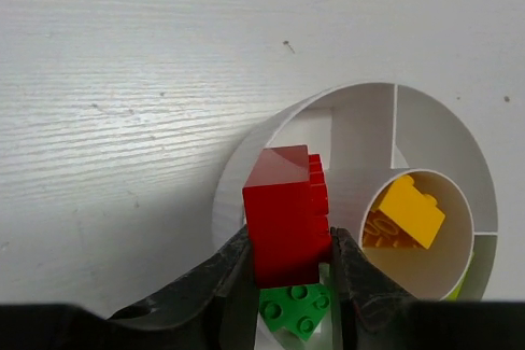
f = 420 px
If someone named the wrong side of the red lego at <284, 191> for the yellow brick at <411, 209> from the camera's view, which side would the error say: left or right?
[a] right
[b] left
b

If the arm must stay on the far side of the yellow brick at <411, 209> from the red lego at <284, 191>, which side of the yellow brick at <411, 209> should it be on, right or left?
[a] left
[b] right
b

